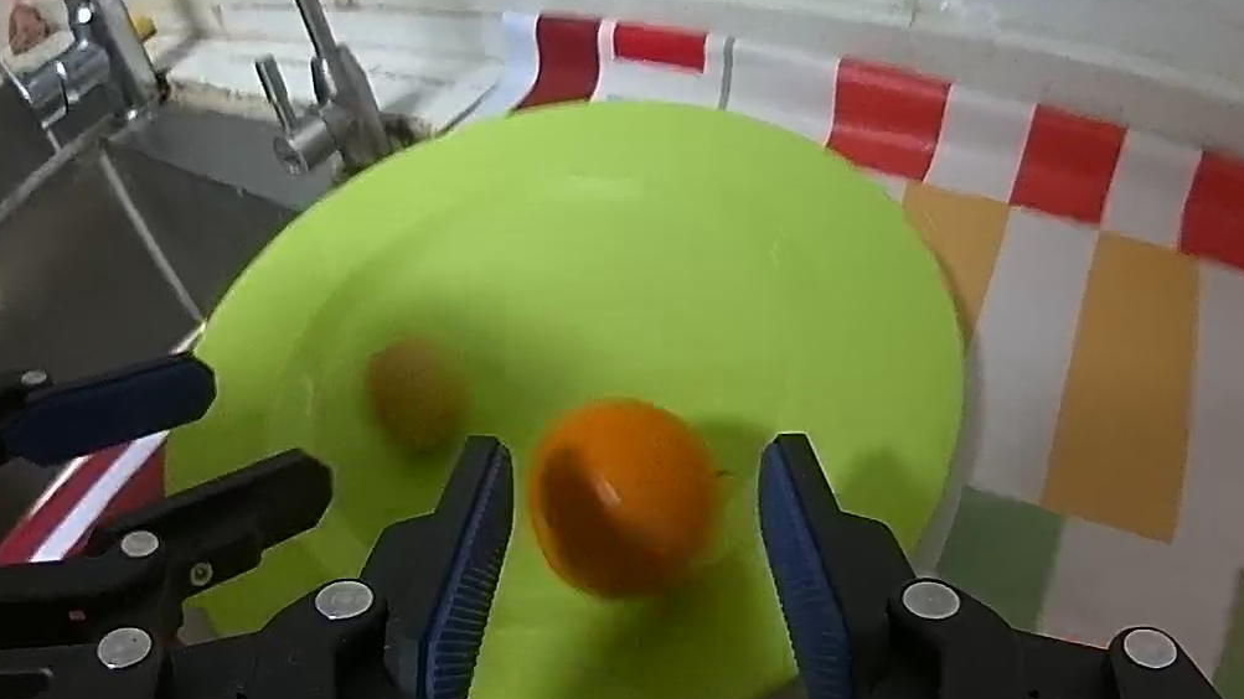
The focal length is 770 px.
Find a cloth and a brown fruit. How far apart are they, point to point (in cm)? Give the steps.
Cloth: pixel (1183, 341), depth ≈ 18.3 cm
Brown fruit: pixel (417, 393), depth ≈ 19.2 cm
Gap in the image plane ≈ 22.0 cm
Depth gap = 19.2 − 18.3 = 0.9 cm
Straight-line distance = √(gap in the image plane² + depth gap²) = √(22.0² + 0.9²) = 22.0 cm
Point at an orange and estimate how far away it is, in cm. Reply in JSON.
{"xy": [625, 514], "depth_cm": 13.6}
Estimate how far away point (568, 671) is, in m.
0.14
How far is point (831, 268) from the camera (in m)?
0.21
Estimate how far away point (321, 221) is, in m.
0.26
